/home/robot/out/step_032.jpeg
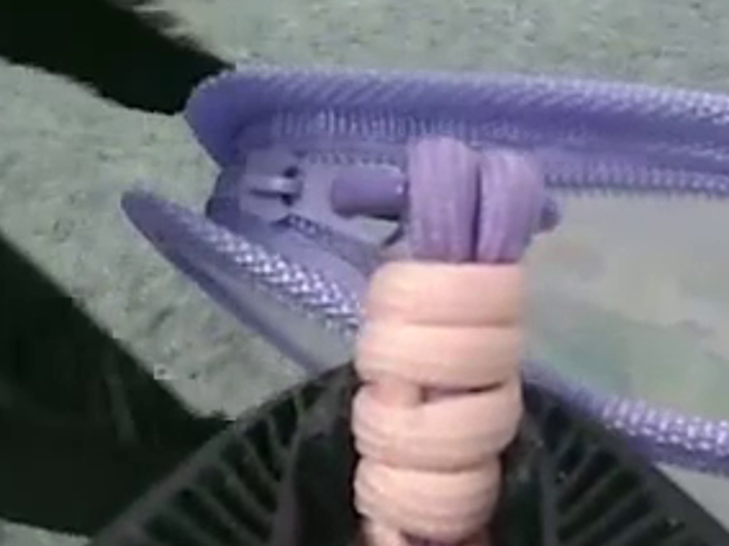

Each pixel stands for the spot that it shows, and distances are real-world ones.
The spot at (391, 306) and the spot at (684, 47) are thirty-nine centimetres apart.
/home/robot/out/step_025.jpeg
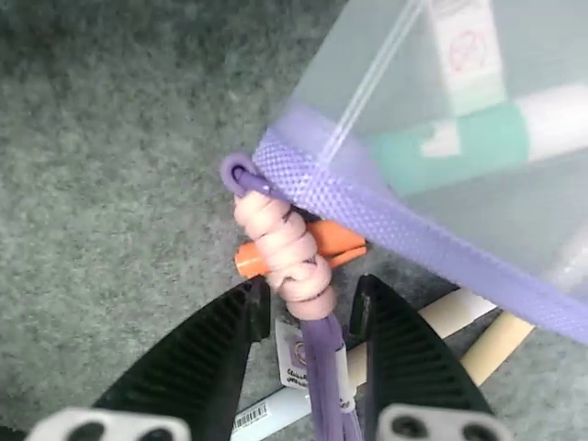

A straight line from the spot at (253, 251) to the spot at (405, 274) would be six centimetres long.
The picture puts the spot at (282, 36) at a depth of twelve centimetres.
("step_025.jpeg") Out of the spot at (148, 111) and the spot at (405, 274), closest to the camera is the spot at (148, 111).
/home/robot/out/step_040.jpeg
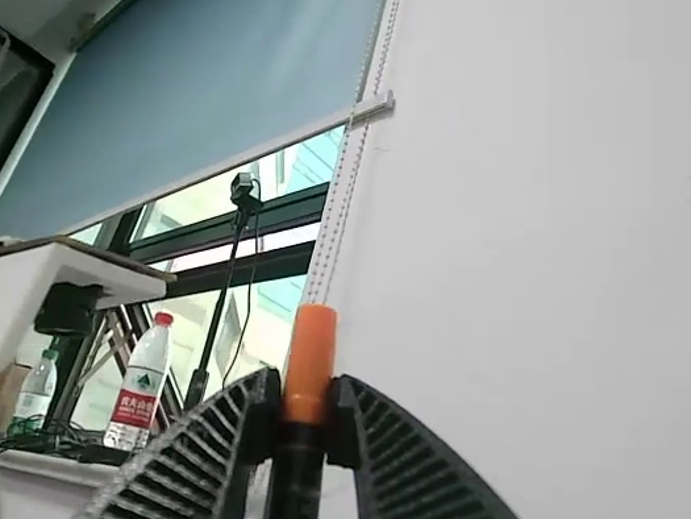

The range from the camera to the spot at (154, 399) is ninety-four centimetres.
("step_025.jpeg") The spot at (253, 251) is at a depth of thirteen centimetres.
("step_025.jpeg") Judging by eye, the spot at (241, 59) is twelve centimetres from the camera.
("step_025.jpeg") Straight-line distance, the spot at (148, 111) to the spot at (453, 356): eleven centimetres.
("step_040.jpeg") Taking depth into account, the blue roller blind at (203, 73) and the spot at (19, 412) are eighty-eight centimetres apart.
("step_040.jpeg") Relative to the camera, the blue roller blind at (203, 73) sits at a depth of one hundred forty-seven centimetres.
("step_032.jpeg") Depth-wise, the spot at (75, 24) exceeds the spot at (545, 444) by five centimetres.
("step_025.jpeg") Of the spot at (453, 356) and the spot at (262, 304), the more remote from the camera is the spot at (262, 304).
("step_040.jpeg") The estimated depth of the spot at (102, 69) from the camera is two hundred twenty centimetres.
